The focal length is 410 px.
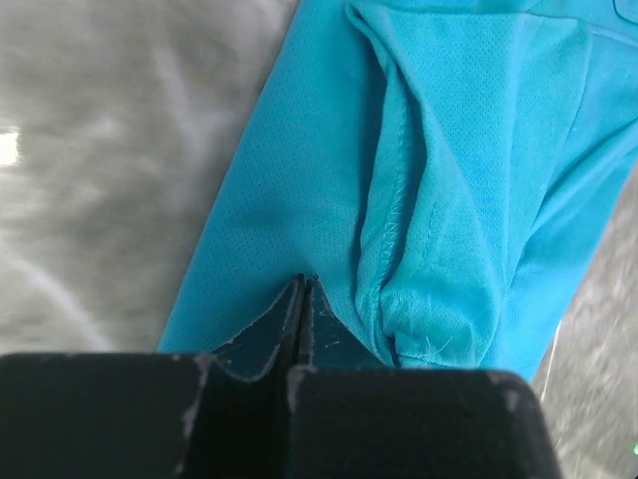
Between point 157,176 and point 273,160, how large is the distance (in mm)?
37

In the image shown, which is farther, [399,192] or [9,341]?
[399,192]

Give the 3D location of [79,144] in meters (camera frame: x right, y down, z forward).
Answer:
(-0.064, -0.025, 0.107)

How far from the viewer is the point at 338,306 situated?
16.1 cm

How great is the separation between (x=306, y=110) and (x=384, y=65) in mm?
33

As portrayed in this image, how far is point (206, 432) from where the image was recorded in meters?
0.037

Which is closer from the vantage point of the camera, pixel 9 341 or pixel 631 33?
pixel 9 341

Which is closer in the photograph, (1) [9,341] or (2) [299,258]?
(1) [9,341]

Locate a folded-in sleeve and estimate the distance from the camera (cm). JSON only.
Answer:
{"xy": [449, 196], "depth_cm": 16.6}

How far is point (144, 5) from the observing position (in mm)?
106

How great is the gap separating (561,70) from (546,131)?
0.029 m

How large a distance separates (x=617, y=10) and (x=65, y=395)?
10.59 inches

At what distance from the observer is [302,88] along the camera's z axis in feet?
0.434

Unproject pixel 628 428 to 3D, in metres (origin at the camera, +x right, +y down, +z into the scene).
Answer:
(0.298, 0.183, 0.384)

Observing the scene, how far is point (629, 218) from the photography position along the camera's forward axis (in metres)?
0.272

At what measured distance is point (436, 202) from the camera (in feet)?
0.539

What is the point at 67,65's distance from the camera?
10.2 centimetres

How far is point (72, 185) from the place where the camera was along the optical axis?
0.358 feet
